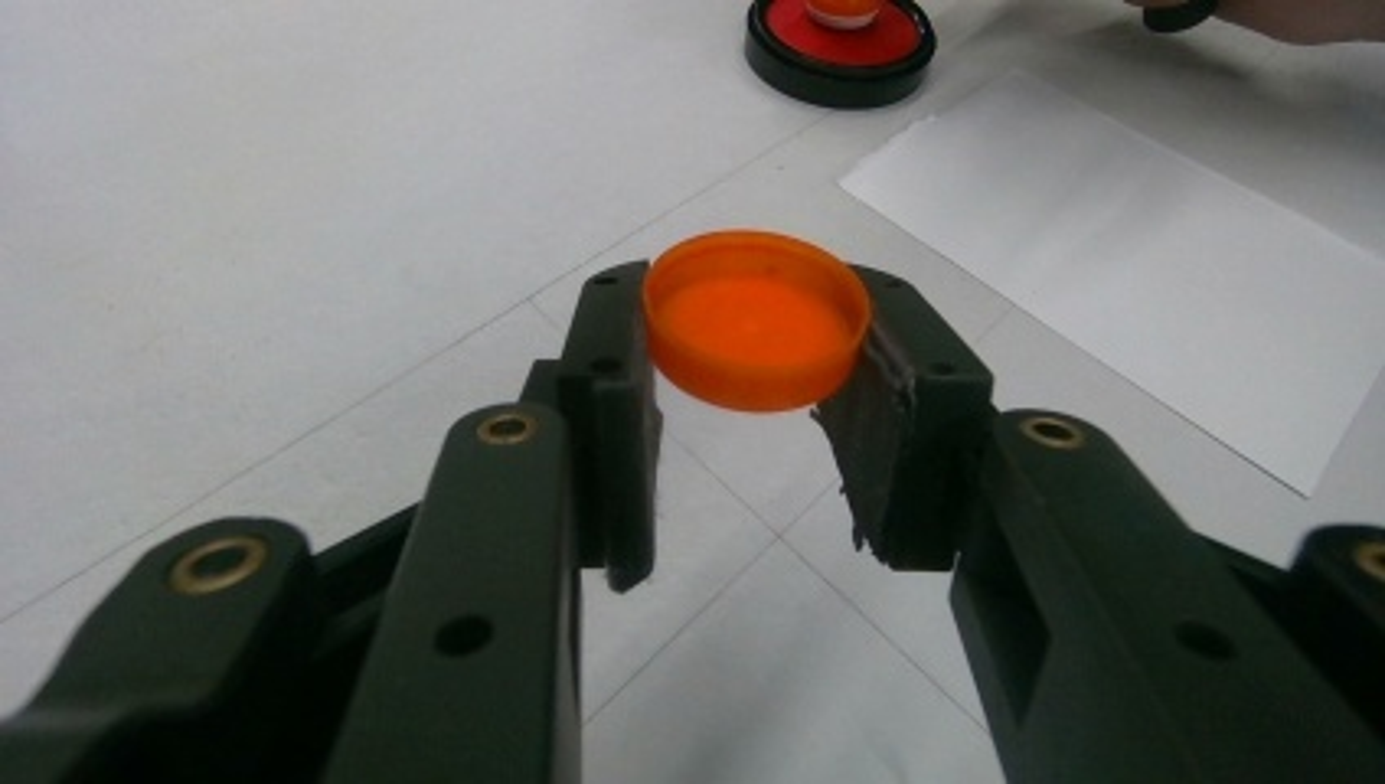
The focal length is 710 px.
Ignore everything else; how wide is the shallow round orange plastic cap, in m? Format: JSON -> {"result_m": 0.031}
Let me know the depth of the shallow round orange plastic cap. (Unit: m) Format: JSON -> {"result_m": 0.108}
